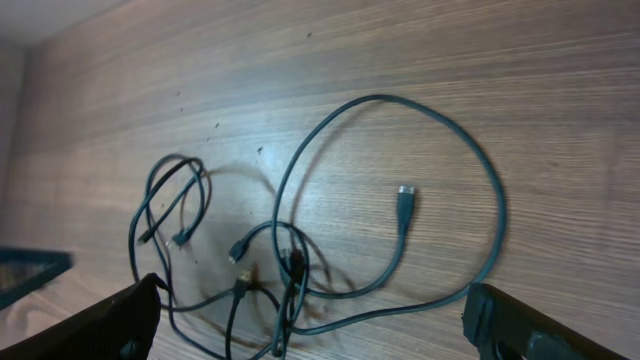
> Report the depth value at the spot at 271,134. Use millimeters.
394 millimeters
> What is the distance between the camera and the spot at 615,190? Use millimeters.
233 millimeters
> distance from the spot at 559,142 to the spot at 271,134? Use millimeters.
285 millimeters
